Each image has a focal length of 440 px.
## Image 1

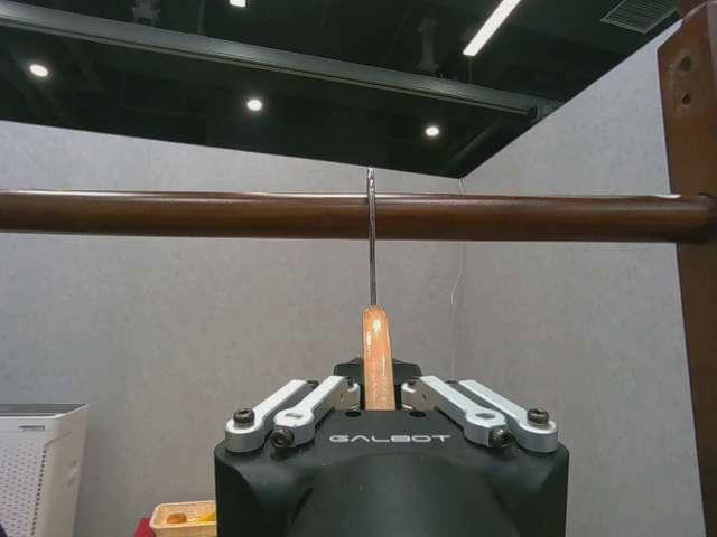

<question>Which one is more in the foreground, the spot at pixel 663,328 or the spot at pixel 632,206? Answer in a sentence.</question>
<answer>The spot at pixel 632,206 sits closer.</answer>
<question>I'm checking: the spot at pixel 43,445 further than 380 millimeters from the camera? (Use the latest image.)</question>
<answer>yes</answer>
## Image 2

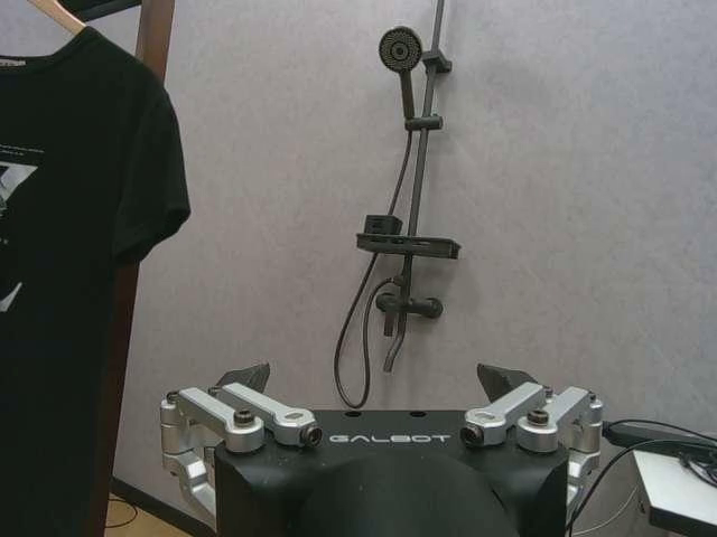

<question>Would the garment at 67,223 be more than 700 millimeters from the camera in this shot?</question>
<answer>no</answer>
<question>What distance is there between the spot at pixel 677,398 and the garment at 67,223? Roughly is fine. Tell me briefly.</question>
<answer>About 1235 millimeters.</answer>
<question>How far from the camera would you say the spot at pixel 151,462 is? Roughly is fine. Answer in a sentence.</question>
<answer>Its depth is about 1743 millimeters.</answer>
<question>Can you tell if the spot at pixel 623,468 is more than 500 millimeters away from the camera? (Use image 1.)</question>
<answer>yes</answer>
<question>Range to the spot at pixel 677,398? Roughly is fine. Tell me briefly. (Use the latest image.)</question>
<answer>About 985 millimeters from the camera.</answer>
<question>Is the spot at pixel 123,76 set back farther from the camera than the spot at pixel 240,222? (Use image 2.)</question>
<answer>no</answer>
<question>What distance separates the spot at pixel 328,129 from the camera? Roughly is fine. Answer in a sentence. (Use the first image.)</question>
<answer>The camera is 3477 millimeters from the spot at pixel 328,129.</answer>
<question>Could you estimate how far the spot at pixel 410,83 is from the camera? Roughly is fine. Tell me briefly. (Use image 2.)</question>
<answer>Close to 1251 millimeters.</answer>
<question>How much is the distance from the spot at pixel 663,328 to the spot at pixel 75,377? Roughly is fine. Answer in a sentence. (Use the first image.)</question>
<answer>The distance is about 1069 millimeters.</answer>
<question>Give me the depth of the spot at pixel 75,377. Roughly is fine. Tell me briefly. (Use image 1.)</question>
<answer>Approximately 887 millimeters.</answer>
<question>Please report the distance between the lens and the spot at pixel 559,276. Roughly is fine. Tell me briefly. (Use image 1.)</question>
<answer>Depth: 857 millimeters.</answer>
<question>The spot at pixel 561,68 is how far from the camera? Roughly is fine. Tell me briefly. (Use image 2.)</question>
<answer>Approximately 1172 millimeters.</answer>
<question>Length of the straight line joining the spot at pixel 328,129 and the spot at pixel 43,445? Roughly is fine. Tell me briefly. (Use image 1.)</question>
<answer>Roughly 3128 millimeters in a straight line.</answer>
